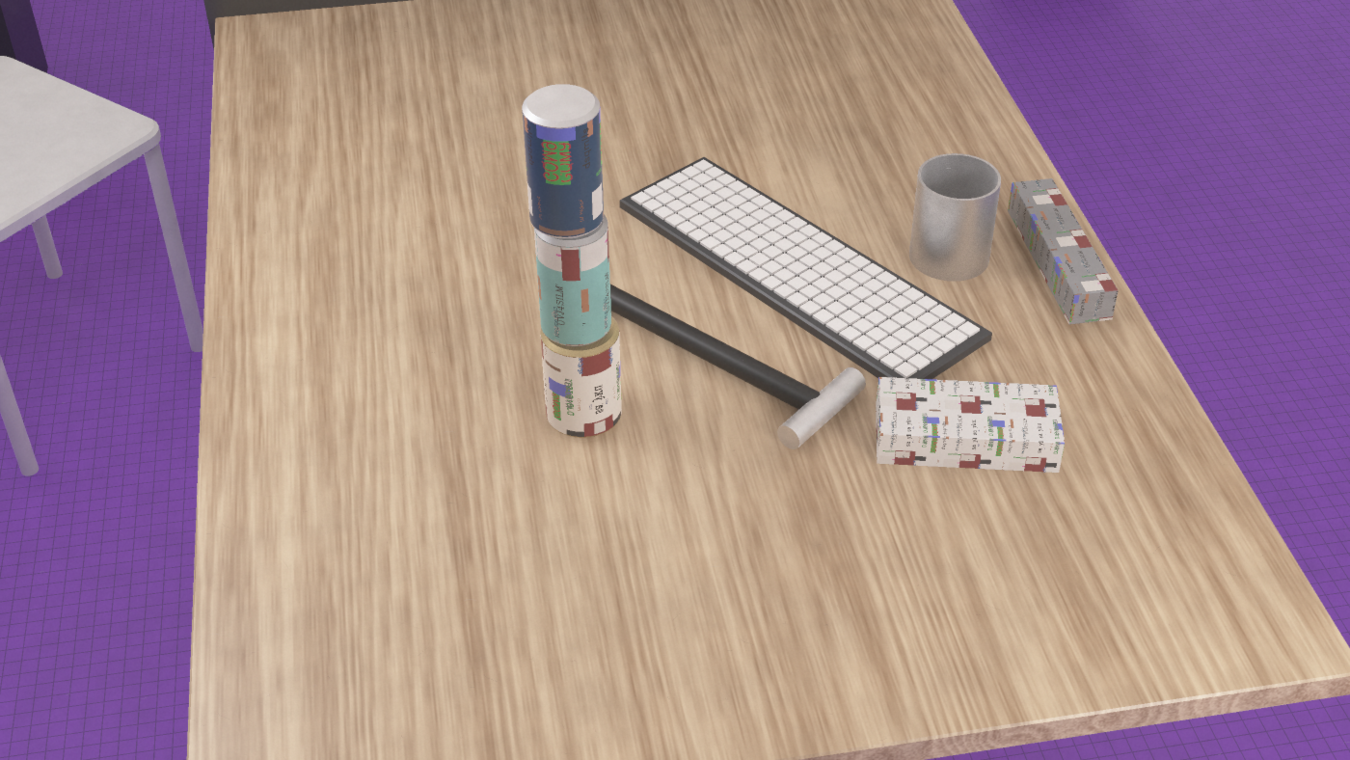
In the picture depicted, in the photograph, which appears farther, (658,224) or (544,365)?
(658,224)

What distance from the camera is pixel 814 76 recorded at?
2167mm

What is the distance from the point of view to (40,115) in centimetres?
281.2

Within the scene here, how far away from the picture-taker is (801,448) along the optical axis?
1.66 m

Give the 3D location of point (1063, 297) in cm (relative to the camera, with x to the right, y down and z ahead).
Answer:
(40.5, -8.6, 180.4)

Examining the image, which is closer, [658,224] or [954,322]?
[954,322]

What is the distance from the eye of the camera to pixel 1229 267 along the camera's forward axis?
325.5cm

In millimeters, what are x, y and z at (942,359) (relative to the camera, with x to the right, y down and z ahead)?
(268, -21, 1734)

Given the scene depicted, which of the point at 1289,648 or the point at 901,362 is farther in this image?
the point at 901,362

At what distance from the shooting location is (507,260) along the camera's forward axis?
6.171 ft

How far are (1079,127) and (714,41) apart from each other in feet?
5.25

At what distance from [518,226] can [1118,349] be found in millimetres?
664

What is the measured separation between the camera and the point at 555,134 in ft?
4.74

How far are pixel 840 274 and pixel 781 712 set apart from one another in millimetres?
572

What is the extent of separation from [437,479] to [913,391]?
462 millimetres

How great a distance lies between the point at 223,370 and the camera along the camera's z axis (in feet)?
5.72

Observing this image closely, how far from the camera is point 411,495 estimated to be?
5.281 feet
